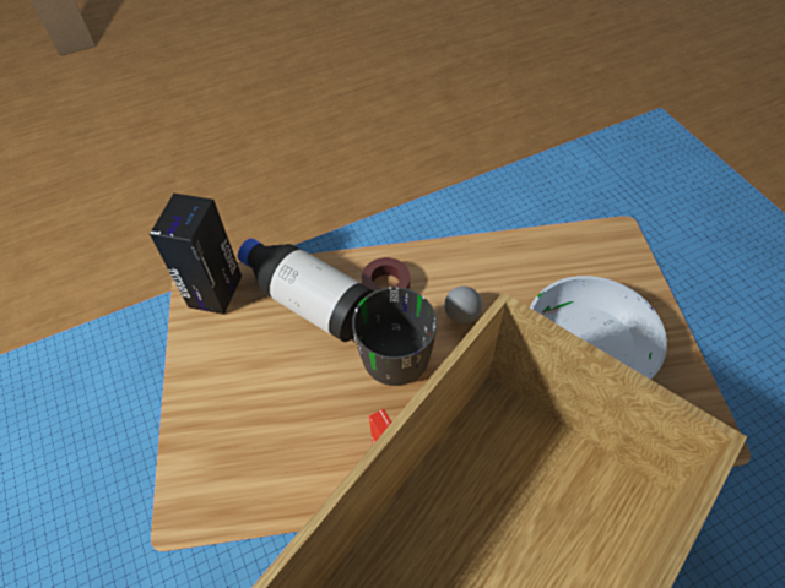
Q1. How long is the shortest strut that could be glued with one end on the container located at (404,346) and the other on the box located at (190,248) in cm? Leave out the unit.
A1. 15.3

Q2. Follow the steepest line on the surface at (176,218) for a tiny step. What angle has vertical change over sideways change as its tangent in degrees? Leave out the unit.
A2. 0

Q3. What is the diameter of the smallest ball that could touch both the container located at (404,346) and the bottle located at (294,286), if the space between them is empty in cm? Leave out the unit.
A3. 0.8

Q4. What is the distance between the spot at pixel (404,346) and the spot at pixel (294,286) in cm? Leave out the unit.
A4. 12.7

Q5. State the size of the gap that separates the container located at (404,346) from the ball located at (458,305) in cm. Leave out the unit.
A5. 3.0

